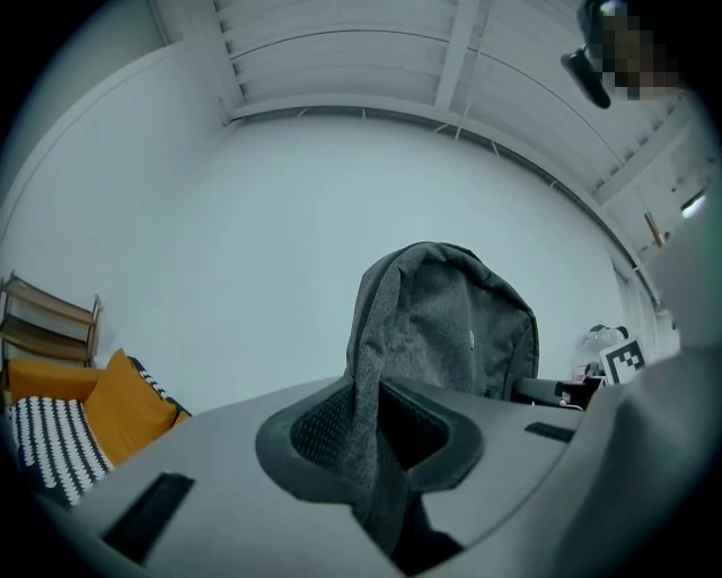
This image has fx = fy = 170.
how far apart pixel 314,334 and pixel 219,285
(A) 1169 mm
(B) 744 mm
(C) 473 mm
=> C
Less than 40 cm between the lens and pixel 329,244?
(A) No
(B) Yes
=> A
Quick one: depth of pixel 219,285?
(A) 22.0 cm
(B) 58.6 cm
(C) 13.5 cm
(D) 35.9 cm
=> B
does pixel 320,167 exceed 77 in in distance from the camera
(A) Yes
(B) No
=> B
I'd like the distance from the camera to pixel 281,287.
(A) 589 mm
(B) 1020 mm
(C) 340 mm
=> A
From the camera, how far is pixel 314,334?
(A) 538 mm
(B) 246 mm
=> A
